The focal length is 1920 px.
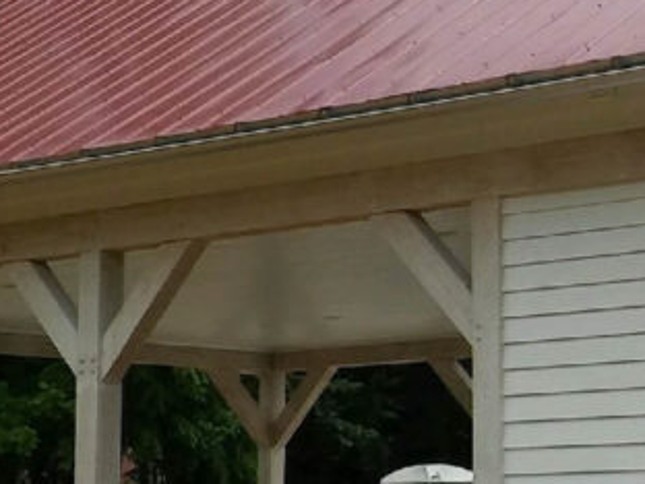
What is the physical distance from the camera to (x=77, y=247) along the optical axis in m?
10.9

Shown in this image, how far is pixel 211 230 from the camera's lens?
10.2 m

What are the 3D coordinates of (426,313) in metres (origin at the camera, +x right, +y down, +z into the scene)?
(0.83, 0.56, 15.16)

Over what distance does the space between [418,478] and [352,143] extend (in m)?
18.2

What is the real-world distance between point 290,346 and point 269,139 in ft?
27.7

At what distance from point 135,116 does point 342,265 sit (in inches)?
101

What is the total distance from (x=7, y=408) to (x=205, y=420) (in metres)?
4.16

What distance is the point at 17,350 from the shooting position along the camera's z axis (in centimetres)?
1627

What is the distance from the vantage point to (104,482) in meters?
10.7

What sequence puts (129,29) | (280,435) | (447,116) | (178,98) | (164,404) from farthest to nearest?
(164,404) > (280,435) > (129,29) > (178,98) > (447,116)

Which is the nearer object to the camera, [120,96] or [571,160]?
[571,160]

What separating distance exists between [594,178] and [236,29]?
347 centimetres

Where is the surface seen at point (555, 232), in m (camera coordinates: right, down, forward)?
(1.07, -0.04, 8.76)

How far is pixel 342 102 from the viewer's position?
8.89 m

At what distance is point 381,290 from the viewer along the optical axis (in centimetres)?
1373

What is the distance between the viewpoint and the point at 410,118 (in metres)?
8.58

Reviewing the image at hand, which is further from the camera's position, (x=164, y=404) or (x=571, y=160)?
(x=164, y=404)

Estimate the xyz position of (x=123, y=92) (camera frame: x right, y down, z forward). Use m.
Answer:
(-1.14, -0.86, 11.03)

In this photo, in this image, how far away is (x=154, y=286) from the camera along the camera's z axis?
34.2ft

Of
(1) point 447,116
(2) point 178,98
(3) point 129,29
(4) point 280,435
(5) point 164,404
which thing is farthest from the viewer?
(5) point 164,404

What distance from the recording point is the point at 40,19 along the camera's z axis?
46.5 ft

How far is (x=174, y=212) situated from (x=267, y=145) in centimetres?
132

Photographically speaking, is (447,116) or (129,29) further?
(129,29)
